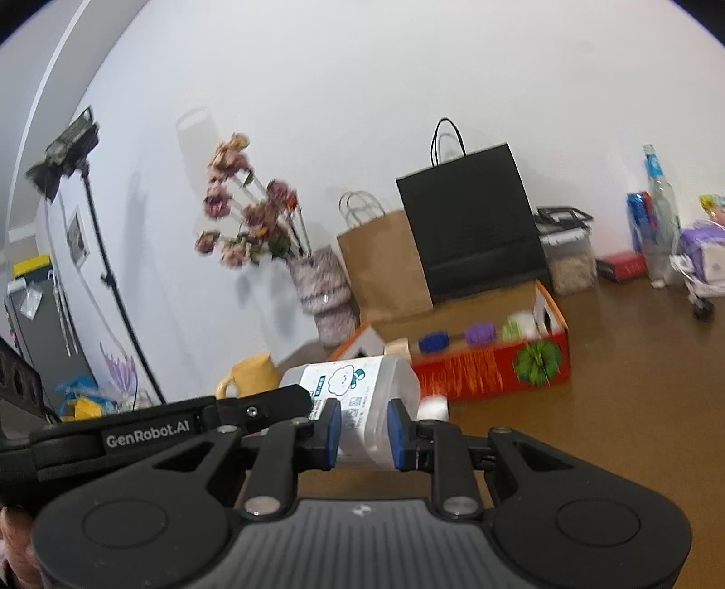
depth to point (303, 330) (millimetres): 1035
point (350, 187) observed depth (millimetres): 807
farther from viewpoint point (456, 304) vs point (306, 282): point (306, 282)
